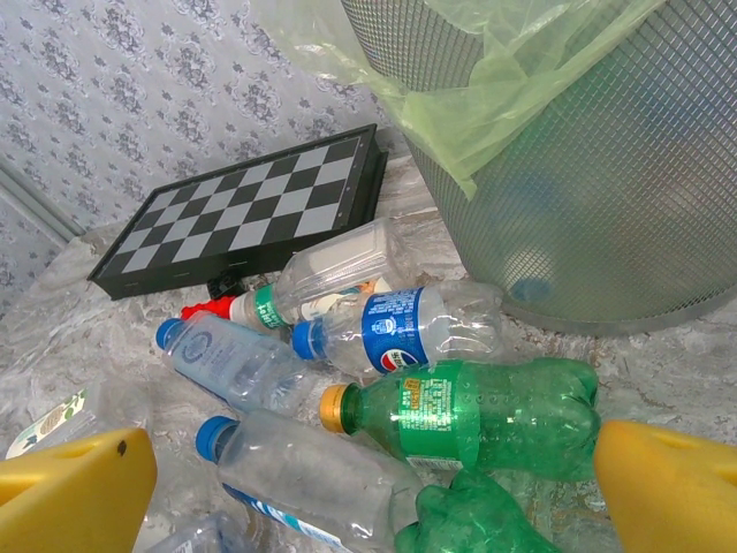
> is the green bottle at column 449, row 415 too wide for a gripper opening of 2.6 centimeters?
yes
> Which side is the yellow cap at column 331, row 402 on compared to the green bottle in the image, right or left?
left
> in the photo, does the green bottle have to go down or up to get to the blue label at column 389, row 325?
up
